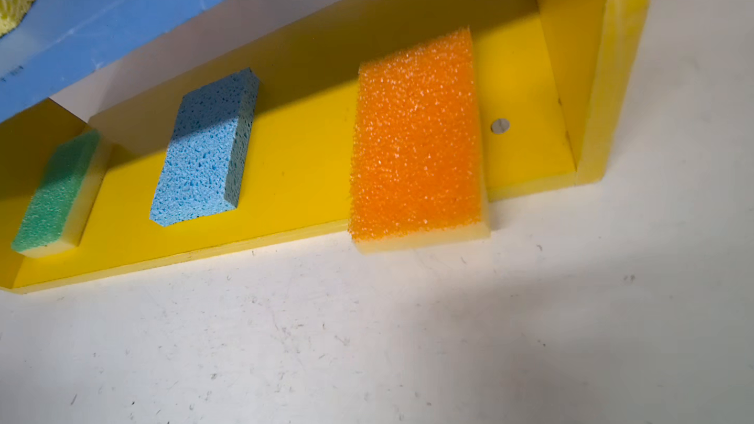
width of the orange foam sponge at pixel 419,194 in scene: 6.9 cm
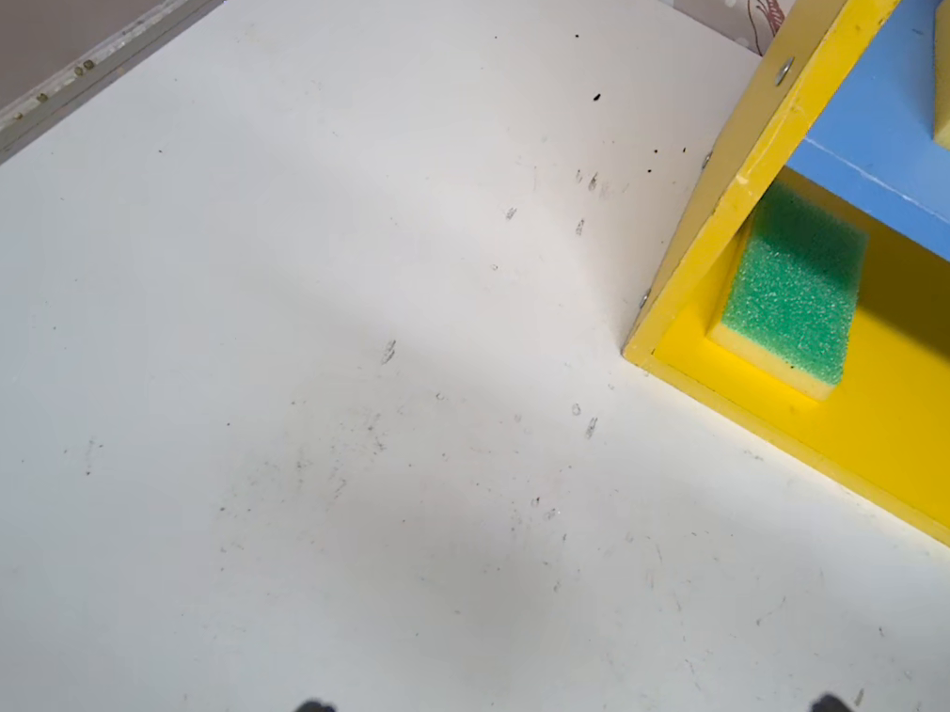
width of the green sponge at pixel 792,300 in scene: 6.9 cm
